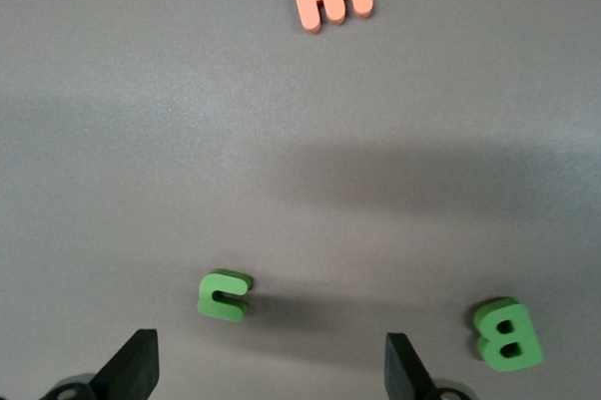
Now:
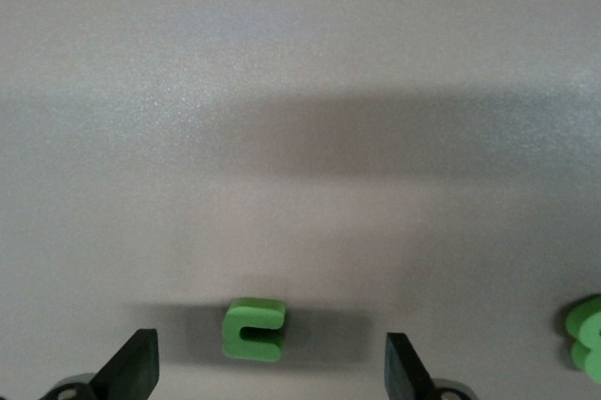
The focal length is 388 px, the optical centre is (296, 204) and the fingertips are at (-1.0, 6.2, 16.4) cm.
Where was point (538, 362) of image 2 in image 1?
[451, 350]
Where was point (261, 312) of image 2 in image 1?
[231, 280]
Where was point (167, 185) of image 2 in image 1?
[170, 172]
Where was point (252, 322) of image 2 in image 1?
[223, 287]
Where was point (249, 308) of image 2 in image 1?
[222, 276]
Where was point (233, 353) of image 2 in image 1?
[204, 311]
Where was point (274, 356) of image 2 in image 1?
[236, 317]
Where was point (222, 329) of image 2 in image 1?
[198, 290]
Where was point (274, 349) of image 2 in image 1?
[237, 311]
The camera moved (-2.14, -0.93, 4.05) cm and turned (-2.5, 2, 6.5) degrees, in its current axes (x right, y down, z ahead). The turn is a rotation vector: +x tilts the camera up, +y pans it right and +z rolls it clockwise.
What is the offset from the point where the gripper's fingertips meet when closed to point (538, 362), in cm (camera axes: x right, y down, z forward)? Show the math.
Match in image 1: (451, 350)
Lens distortion: small
Corrected for the turn = (451, 350) rotated by (2.5, -2, -6.5) degrees = (448, 312)
Shift in x = 448 - 538 = -90 px
Pixels from centre = 448 - 296 = 152 px
Depth = (focal length × move right - pixels from centre × move ahead) / shift = (388 × (-2.14) - 152 × 4.05) / (-90) = (-830.32 - 615.6) / (-90) = -1445.92 / (-90) = 16.1 cm
Right of the camera ≈ 10.2 cm
Down from the camera ≈ 6.6 cm
Offset = (right, down, depth) - fingertips = (10.2, 6.6, 16.1) - (-1.0, 6.2, 16.4) = (11.2, 0.4, -0.3) cm
Between the fingers? no
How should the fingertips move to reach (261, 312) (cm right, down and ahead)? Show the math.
Match in image 1: (231, 280)
Lens distortion: small
Corrected for the turn = (231, 280) rotated by (2.5, -2, -6.5) degrees = (226, 271)
Shift in y = 271 - 312 = -41 px
Pixels from centre = 271 - 204 = 67 px
Depth = (focal length × move down - pixels from centre × move ahead) / shift = (388 × (-0.93) - 67 × 4.05) / (-41) = (-360.84 - 271.35) / (-41) = -632.19 / (-41) = 15.4 cm
Right of the camera = (x - centre x) × depth / focal length = (261 - 296) × 15.4 / 388 = -1.4 cm
Down from the camera = (y - centre y) × depth / focal length = (312 - 204) × 15.4 / 388 = 4.3 cm
Offset = (right, down, depth) - fingertips = (-1.4, 4.3, 15.4) - (-1.0, 6.2, 16.4) = (-0.4, -1.9, -1.0) cm
Between the fingers? no
